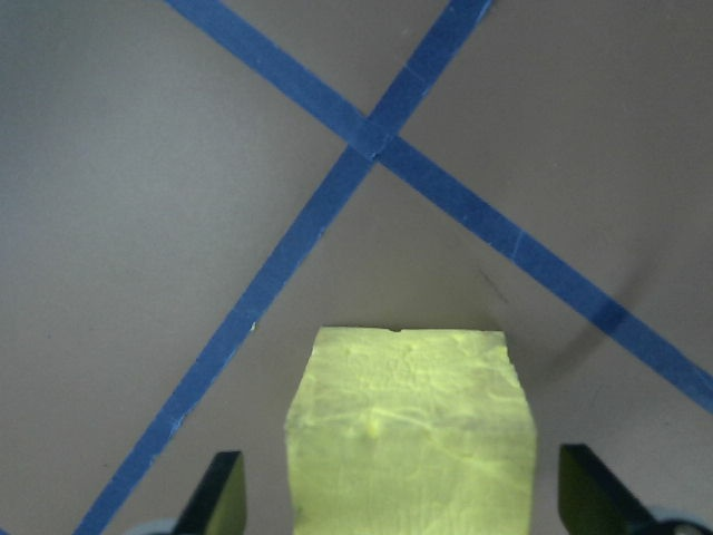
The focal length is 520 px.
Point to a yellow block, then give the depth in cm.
(x=407, y=428), 12 centimetres
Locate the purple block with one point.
purple block not visible
